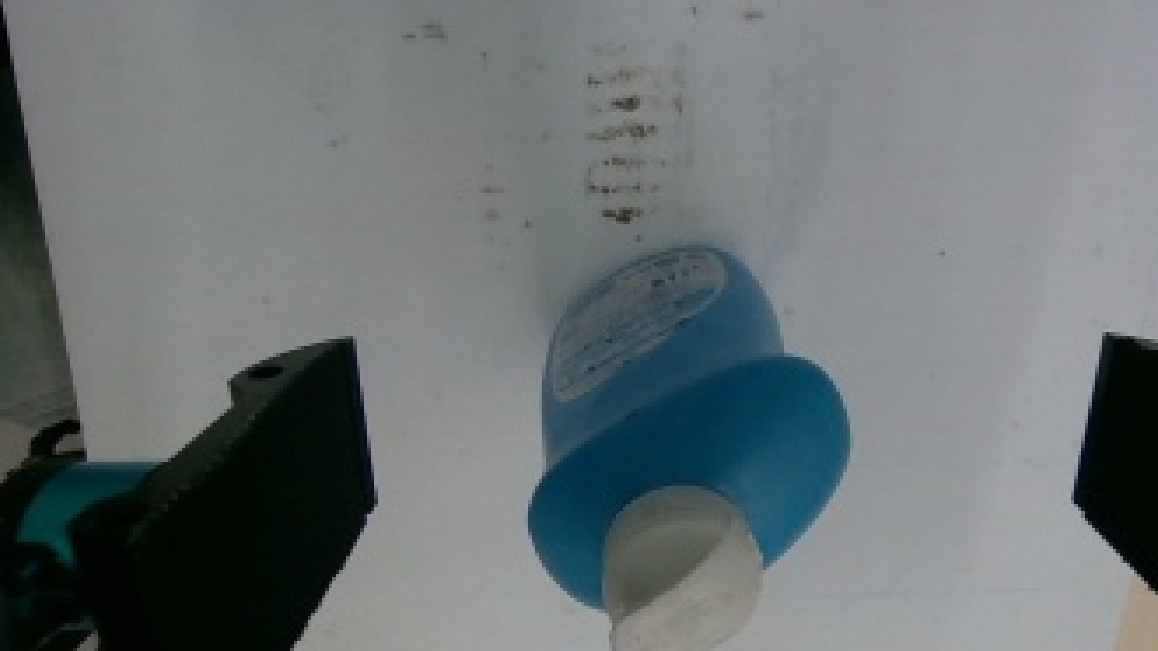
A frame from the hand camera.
distance camera to the white cap - 5.8 inches
distance camera to the bottle near (x=694, y=421) - 6.8 inches
the white cap width across - 1.2 inches
